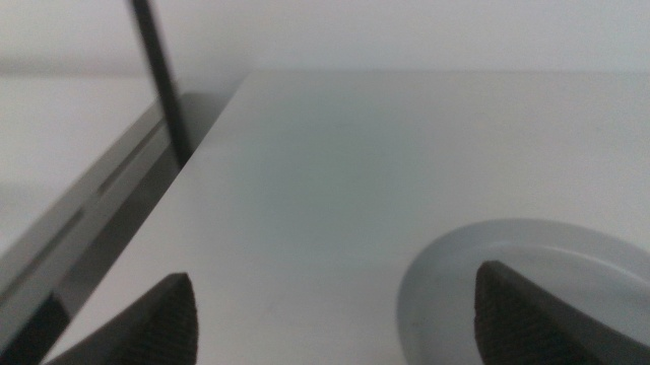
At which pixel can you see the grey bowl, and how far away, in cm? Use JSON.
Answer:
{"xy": [569, 253], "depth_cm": 31.0}

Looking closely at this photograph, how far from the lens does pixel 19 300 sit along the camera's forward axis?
1.125 ft

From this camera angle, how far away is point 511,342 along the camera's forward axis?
0.099 m

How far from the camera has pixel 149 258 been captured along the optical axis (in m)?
0.331

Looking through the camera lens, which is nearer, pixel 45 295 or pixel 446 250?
pixel 446 250

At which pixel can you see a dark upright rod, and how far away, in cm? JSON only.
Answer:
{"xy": [157, 81], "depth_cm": 41.2}

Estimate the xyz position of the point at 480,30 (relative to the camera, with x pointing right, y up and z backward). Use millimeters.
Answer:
(183, 187, -560)

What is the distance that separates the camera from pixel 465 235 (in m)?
0.313

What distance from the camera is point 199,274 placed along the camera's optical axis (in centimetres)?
31.6

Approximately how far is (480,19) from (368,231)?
1.138ft

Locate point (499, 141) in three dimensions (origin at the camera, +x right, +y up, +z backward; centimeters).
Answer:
(16.5, 4.2, -44.9)

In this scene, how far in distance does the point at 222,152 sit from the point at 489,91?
1.047ft

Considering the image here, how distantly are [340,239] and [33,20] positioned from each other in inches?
22.55

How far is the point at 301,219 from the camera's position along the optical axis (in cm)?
36.2

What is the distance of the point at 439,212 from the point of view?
14.28 inches

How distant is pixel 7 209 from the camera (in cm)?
38.5

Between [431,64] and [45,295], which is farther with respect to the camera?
[431,64]

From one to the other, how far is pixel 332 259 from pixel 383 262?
36 millimetres

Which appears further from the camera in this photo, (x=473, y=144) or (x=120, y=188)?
(x=120, y=188)
